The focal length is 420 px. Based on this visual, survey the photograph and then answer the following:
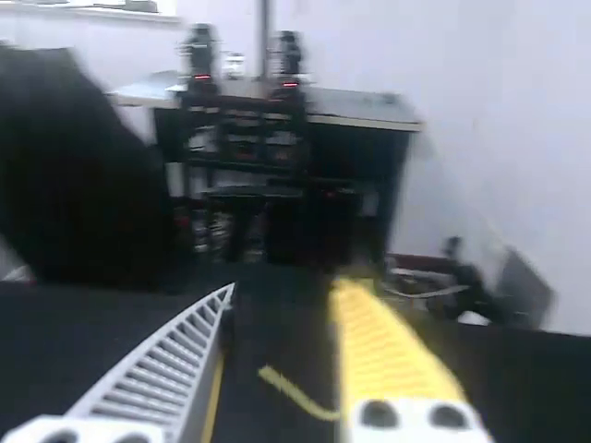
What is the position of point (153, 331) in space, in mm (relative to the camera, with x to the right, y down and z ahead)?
(-128, 113, 413)

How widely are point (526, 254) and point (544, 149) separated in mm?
281

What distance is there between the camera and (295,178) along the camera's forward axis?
124.1cm

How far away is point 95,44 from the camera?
1569 mm

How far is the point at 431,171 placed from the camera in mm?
1613

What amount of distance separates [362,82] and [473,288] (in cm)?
82.2

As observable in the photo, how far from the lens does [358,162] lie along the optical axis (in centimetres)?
144.3

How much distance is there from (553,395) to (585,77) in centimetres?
86.5

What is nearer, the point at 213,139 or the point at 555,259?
the point at 555,259

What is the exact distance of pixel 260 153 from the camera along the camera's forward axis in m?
1.248

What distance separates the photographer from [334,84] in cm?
156.2

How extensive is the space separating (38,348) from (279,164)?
924mm

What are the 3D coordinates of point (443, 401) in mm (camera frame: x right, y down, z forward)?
(33, 39, 88)

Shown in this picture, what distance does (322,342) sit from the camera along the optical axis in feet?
1.373

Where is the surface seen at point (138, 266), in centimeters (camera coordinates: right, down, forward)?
(-28.0, 9.6, 81.3)

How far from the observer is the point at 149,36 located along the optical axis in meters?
1.539

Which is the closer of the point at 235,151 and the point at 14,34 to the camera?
the point at 235,151

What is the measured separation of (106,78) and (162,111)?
20.73 inches

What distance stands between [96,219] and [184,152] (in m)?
0.578

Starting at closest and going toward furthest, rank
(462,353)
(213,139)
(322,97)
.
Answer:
(462,353), (213,139), (322,97)

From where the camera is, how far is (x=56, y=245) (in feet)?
2.305

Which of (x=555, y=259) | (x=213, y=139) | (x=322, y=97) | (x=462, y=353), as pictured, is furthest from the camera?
(x=322, y=97)

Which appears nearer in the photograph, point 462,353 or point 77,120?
point 462,353
